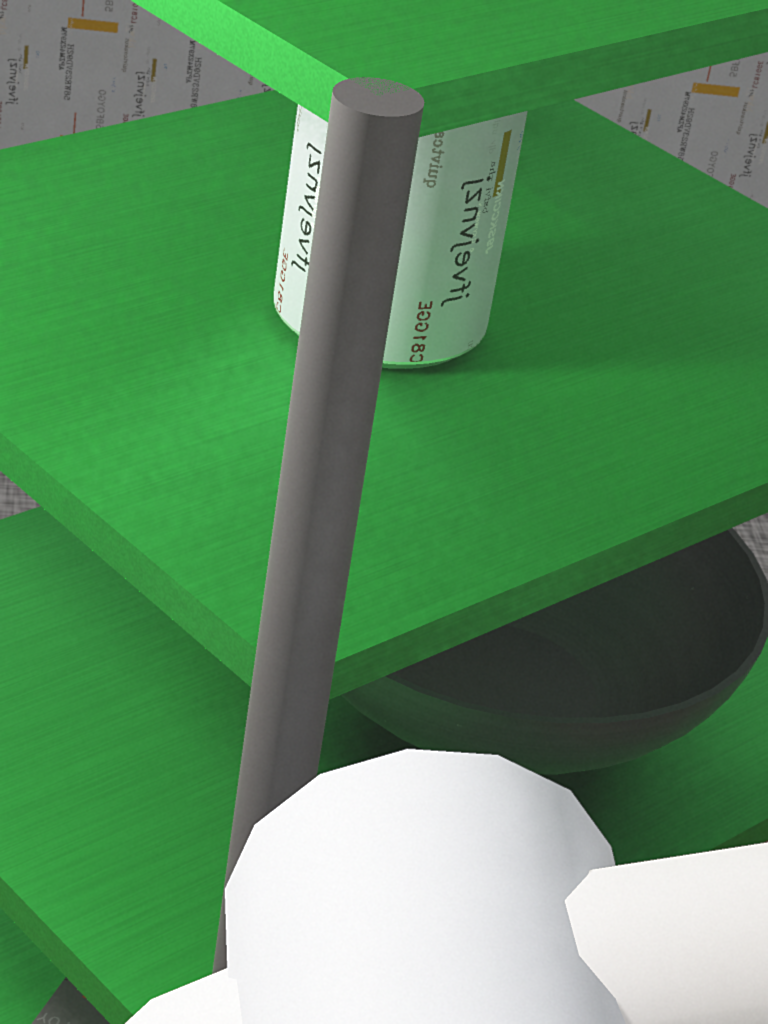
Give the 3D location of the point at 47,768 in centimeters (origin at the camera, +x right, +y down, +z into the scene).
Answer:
(-12.2, 9.3, 85.5)

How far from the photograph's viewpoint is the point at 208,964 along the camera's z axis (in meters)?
0.785

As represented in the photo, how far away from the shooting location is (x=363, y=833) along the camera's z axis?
0.564m

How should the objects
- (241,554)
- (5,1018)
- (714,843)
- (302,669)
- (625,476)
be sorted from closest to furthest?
(302,669)
(241,554)
(625,476)
(714,843)
(5,1018)

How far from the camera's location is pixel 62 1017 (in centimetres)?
95.6

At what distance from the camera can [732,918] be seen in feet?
1.797

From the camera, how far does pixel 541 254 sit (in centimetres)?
87.2

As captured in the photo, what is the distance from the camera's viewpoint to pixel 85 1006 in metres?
0.963

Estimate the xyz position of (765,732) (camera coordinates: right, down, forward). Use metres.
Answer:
(0.151, 0.087, 0.933)

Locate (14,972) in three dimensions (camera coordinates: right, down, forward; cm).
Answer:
(-15.7, 19.6, 100.4)

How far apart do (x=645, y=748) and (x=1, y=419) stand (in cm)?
27.0

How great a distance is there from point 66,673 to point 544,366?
23.1 cm

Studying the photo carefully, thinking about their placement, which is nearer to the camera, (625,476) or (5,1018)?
(625,476)

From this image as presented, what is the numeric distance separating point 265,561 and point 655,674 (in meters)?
0.291

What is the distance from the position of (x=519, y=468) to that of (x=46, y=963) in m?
0.385

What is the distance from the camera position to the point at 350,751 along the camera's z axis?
2.912 ft

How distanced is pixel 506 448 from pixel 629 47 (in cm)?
18.5

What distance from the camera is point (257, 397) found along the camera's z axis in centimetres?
75.9

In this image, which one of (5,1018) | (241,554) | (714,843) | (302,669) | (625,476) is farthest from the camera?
(5,1018)

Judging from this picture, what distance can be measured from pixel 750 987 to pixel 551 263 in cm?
38.5

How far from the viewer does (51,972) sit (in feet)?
3.304
